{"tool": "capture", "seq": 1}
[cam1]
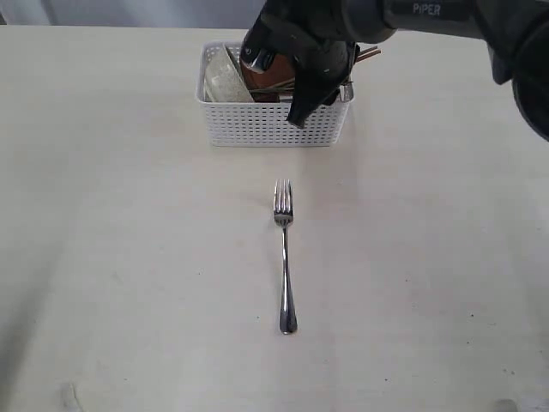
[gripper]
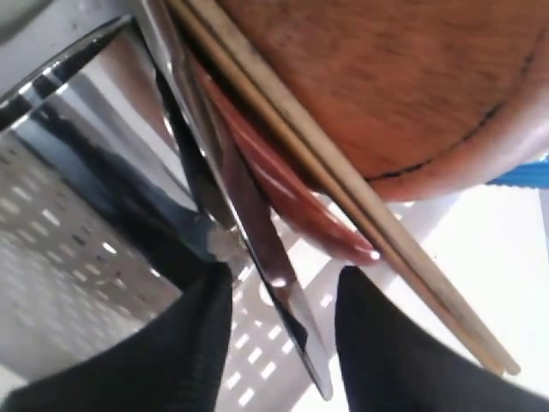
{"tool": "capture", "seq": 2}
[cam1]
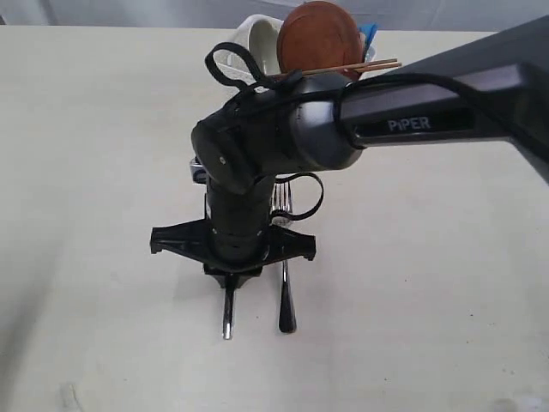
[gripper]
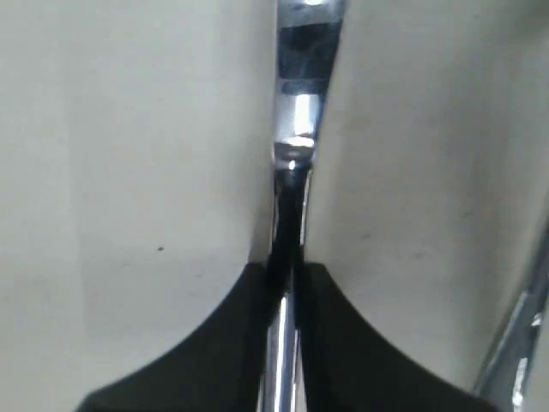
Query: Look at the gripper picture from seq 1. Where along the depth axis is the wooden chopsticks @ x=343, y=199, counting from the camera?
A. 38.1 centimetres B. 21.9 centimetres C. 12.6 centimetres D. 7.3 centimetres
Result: C
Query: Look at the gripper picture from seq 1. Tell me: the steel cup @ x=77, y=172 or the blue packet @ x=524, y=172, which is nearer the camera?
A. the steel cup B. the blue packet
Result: A
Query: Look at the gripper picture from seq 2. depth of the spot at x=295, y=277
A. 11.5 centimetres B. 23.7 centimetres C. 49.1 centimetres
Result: A
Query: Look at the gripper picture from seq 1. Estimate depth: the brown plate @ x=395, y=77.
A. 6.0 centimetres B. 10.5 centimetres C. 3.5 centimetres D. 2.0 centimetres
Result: B
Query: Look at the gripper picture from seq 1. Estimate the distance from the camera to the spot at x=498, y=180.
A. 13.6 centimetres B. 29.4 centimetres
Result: A
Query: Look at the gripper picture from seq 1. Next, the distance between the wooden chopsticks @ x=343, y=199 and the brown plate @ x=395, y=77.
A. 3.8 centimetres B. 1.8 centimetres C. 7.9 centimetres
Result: A
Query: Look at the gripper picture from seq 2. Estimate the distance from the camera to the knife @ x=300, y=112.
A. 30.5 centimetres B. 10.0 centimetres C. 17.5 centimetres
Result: B
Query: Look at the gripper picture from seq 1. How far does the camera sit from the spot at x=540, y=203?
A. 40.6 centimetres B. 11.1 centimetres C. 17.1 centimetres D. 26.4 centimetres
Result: A
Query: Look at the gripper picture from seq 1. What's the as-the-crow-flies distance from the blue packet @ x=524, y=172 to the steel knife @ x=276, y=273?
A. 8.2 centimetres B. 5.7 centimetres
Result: A
